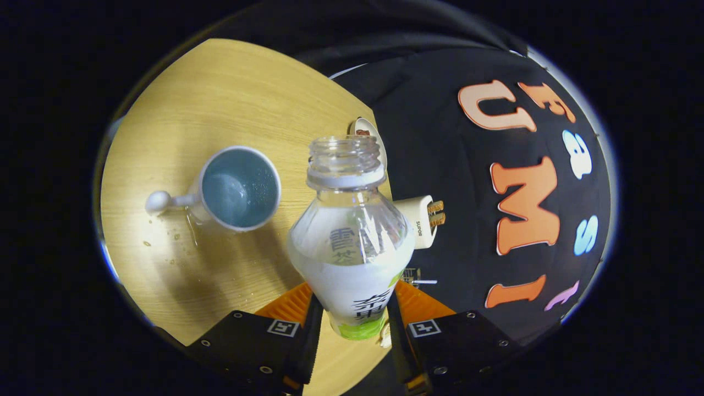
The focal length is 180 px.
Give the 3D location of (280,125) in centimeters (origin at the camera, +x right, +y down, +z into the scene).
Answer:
(-15.2, -18.2, 30.2)

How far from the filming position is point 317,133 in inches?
15.46

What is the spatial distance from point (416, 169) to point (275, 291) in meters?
0.635

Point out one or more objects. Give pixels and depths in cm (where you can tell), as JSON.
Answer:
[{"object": "clear plastic bottle", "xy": [351, 242]}, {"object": "white power plug", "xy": [421, 220], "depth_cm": 36.9}, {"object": "white cup", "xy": [234, 190], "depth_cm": 20.1}, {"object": "round white coaster", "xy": [368, 126], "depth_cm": 59.0}, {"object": "wooden table", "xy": [220, 99]}]

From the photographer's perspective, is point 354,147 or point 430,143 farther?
point 430,143

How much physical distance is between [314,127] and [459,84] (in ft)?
2.313

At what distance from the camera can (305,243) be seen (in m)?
0.075

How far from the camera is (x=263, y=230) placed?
25.4 centimetres

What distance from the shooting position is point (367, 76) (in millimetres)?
755

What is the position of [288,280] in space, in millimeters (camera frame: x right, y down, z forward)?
(-118, 149, 271)

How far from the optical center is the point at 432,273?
23.50 inches

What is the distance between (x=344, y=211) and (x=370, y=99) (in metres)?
0.935

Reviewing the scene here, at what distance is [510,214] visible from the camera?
1.465 ft

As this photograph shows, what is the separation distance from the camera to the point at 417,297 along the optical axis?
0.104 metres

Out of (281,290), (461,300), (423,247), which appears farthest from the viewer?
(461,300)

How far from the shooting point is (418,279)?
20.12 inches

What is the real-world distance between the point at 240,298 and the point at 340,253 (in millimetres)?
242

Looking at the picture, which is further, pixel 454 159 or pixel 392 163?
pixel 392 163
